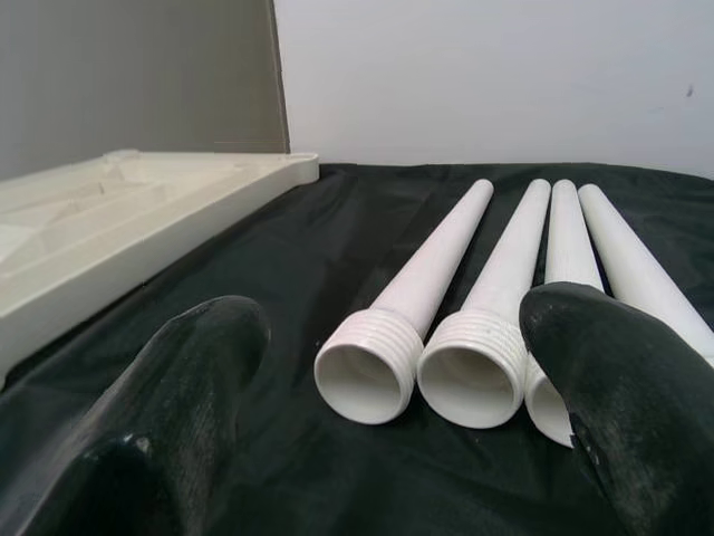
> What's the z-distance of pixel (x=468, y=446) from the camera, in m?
0.179 meters
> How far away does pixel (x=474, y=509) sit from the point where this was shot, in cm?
15.3 centimeters
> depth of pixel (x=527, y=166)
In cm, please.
56.8 centimeters
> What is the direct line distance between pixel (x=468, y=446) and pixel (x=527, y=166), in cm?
46.6 centimeters
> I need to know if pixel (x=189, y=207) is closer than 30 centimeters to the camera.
no
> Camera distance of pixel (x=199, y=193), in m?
0.543 meters
